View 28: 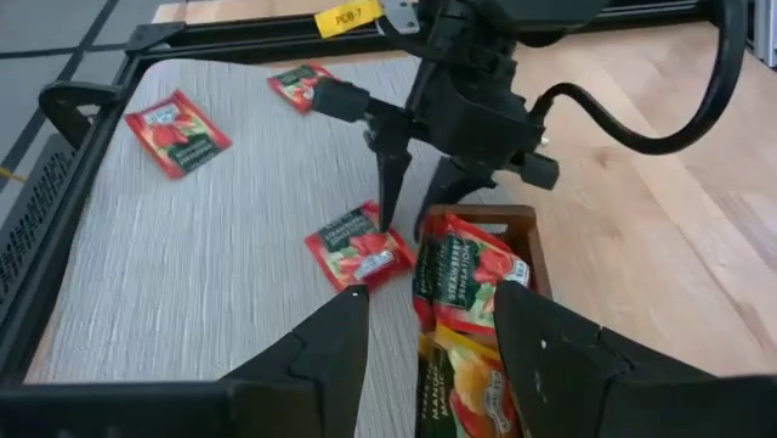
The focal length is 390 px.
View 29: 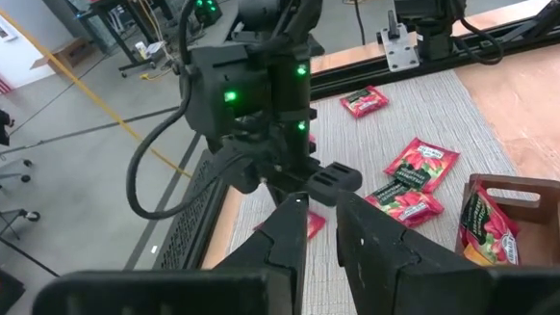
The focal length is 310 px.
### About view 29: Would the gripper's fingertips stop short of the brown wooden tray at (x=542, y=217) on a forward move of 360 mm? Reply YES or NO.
NO

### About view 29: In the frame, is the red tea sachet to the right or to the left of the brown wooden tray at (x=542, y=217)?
left

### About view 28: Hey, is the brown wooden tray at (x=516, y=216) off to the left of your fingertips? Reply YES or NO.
NO

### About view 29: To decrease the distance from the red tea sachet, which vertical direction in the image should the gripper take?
down

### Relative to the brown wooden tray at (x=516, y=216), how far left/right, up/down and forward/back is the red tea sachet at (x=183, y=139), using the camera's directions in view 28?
left 282 mm, up 79 mm, forward 145 mm

